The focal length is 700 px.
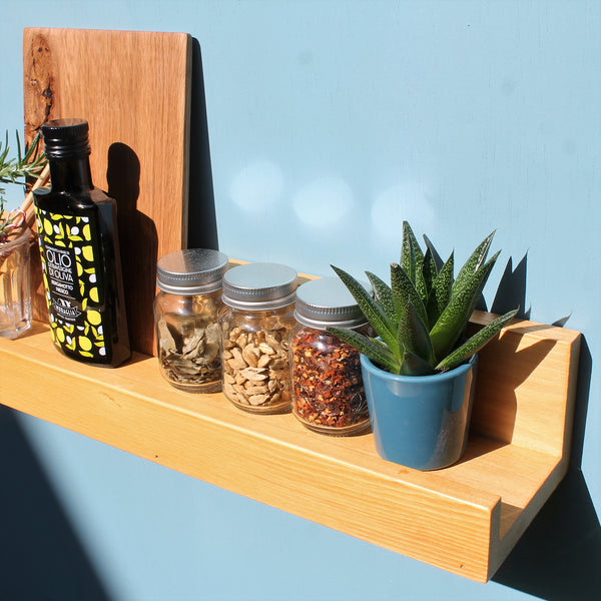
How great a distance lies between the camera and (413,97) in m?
0.56

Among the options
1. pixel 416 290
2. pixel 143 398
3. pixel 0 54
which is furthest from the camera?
pixel 0 54

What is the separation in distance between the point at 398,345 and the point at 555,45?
9.4 inches

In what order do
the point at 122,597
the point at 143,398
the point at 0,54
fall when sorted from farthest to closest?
the point at 122,597
the point at 0,54
the point at 143,398

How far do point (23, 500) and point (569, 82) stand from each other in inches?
39.2

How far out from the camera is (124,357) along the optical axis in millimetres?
716

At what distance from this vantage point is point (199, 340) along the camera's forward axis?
0.64 metres

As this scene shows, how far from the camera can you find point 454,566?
0.49m

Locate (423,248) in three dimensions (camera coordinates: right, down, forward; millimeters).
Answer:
(103, -43, 593)

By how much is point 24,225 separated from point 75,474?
0.42 meters

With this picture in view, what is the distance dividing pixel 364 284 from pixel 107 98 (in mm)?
326

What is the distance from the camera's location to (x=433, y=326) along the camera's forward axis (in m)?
0.53

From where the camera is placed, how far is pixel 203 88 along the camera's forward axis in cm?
67

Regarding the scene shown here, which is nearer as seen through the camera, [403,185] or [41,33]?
[403,185]

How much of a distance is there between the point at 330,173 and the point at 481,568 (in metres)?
0.34

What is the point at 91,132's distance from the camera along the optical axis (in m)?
0.71

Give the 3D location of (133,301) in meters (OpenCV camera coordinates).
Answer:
(-0.17, 0.00, 0.74)

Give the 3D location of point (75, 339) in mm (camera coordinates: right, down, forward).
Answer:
(-224, 38, 701)

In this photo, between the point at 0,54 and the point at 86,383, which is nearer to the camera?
the point at 86,383

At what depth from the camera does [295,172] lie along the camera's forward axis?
2.10 feet

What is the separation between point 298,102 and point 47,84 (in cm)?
30

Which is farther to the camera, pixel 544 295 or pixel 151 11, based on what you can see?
pixel 151 11

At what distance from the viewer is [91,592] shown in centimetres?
107
